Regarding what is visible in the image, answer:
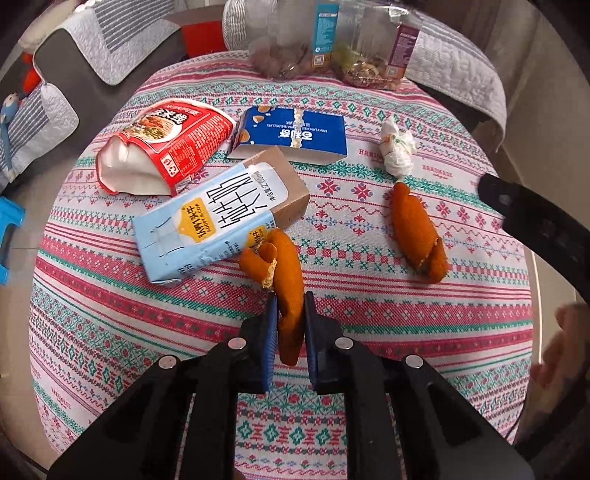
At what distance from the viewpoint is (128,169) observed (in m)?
0.143

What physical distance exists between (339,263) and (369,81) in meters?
0.257

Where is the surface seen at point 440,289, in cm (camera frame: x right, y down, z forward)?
(12.3, 3.7, 15.4)

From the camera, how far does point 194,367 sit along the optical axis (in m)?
0.065

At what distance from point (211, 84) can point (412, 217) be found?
0.290m

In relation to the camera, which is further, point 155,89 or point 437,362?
point 155,89

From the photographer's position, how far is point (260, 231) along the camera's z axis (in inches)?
5.64

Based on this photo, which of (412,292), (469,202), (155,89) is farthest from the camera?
(155,89)

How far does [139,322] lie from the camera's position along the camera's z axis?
139 mm

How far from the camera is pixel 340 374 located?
0.065 m

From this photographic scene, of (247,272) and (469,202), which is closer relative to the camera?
(247,272)

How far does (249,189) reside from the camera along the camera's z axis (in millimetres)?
142

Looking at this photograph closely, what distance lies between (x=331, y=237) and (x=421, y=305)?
0.292ft

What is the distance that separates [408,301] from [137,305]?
207 mm

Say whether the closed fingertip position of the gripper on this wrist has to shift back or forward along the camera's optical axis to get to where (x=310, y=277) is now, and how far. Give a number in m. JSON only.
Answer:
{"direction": "forward", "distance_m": 0.028}

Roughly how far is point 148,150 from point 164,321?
0.126m

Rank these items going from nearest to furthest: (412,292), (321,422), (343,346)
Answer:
1. (343,346)
2. (321,422)
3. (412,292)

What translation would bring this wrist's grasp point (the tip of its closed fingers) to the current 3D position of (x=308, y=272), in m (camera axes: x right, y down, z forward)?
(0.013, -0.015, 0.029)

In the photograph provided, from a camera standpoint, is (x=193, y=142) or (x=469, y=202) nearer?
(x=193, y=142)

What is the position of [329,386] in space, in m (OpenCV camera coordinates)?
(0.013, 0.046, 0.063)

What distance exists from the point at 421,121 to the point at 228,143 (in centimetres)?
23.4

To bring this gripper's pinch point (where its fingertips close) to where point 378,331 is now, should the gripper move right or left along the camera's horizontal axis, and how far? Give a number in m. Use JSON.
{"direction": "right", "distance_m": 0.062}

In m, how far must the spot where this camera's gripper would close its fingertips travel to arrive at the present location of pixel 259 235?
0.047

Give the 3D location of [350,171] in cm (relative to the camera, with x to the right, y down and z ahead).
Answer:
(5.4, -6.6, 19.2)

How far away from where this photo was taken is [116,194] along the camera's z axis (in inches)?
6.88

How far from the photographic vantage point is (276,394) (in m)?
0.127

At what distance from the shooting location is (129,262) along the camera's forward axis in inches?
6.06
